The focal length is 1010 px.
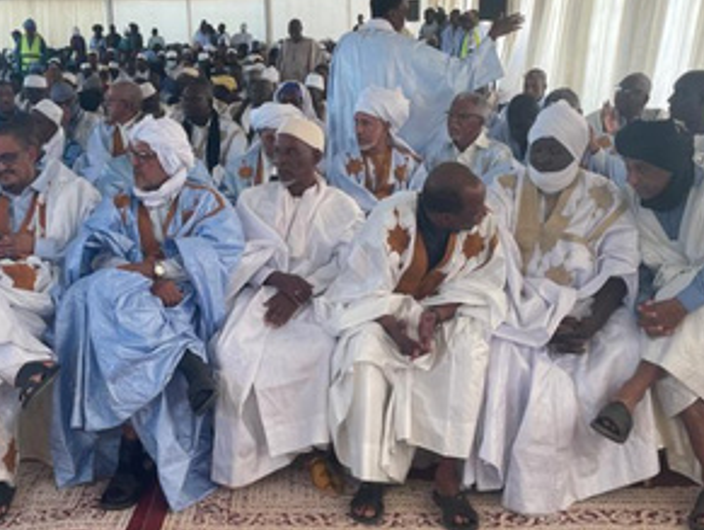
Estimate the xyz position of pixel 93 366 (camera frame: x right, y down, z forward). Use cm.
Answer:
(-93, 37, 356)

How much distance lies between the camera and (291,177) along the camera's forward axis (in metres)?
3.96

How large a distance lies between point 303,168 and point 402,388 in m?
0.99

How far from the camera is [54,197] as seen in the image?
4.03m

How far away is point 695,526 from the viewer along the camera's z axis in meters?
3.34

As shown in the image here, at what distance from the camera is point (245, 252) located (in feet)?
12.6

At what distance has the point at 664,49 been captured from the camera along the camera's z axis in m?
8.75

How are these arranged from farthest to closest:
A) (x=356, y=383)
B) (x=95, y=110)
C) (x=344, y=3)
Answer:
1. (x=344, y=3)
2. (x=95, y=110)
3. (x=356, y=383)

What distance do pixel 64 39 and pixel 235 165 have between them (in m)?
24.6

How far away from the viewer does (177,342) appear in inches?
139

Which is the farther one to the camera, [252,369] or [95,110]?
[95,110]

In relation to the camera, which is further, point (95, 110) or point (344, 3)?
point (344, 3)

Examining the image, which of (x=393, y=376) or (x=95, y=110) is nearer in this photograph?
(x=393, y=376)

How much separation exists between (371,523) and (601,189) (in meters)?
1.52

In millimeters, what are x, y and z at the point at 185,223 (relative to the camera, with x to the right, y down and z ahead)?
(-641, -157, 3834)

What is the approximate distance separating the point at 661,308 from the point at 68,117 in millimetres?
5399

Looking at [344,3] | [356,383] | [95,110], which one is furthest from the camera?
[344,3]

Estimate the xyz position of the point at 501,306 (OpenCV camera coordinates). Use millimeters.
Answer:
(518, 146, 3572)

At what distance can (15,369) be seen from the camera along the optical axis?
343 cm

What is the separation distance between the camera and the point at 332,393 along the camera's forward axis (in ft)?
11.6

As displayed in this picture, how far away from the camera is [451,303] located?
11.7ft

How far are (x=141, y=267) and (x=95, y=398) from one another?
514 mm

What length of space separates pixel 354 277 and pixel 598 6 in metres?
8.46
